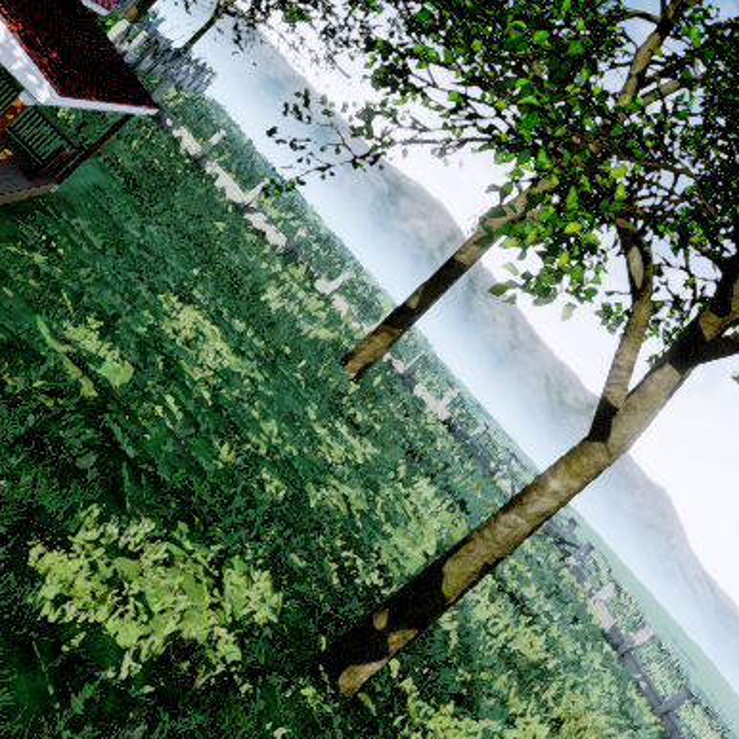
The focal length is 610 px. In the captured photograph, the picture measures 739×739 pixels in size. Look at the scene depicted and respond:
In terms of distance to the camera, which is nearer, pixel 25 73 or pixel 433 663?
pixel 25 73

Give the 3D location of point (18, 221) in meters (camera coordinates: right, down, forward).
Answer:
(-6.96, -3.02, 12.01)

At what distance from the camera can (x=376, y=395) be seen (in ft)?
92.6

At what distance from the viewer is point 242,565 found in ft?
35.4

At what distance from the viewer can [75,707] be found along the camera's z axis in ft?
21.9

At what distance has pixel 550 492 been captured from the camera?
34.2 feet

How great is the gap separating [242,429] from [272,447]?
1213mm

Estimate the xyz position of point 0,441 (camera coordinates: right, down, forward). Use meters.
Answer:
(-4.68, 0.84, 8.09)

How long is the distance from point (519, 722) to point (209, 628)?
1014 centimetres

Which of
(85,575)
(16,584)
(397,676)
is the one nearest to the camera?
(16,584)

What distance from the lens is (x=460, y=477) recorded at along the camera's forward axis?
28.5m

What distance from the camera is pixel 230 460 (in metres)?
12.6

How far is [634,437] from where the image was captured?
1036 cm

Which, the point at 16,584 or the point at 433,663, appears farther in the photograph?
the point at 433,663

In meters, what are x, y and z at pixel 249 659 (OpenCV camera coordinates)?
(-1.67, 3.98, 9.28)

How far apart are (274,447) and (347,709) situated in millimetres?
6050

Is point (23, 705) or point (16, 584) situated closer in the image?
point (23, 705)

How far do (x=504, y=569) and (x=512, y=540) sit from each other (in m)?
16.1

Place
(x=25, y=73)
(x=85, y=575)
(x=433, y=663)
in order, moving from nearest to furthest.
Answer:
1. (x=85, y=575)
2. (x=25, y=73)
3. (x=433, y=663)

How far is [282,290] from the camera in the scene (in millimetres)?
24729

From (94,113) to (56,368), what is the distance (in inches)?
575

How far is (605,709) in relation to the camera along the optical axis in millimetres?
24155

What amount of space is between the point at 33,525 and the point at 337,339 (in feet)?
64.8
